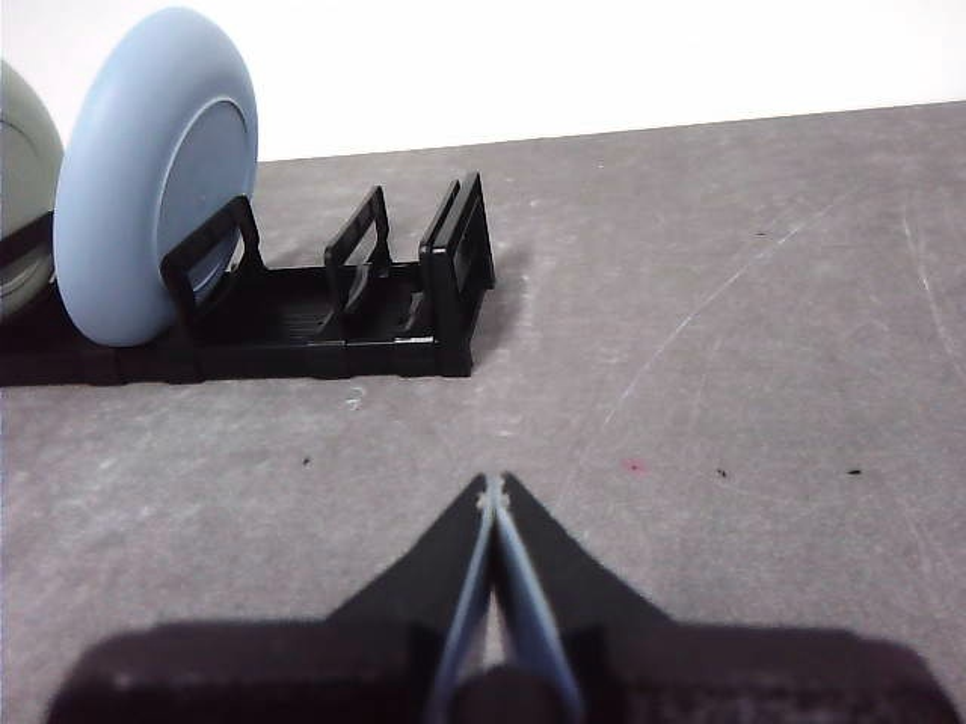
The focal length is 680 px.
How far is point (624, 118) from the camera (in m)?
0.746
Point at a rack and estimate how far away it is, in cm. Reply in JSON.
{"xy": [334, 320], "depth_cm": 39.8}
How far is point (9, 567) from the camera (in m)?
0.300
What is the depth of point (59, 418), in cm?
39.6
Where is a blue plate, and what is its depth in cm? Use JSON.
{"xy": [162, 150], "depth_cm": 34.0}
